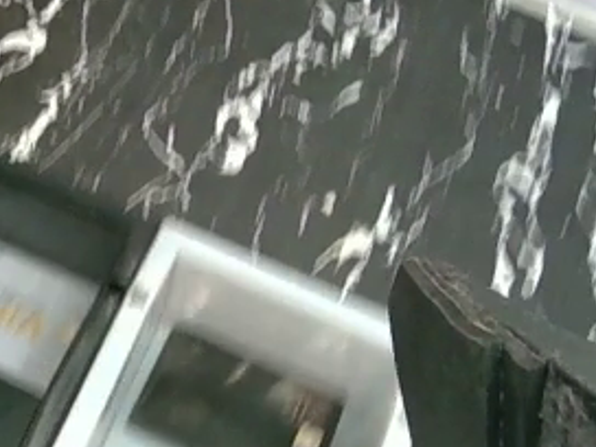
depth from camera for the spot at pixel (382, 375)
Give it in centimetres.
36
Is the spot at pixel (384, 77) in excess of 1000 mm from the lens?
No.
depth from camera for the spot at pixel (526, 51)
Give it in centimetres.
54
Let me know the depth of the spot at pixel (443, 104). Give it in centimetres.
51
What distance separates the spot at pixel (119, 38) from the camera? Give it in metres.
0.48
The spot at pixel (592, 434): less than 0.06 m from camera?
No.
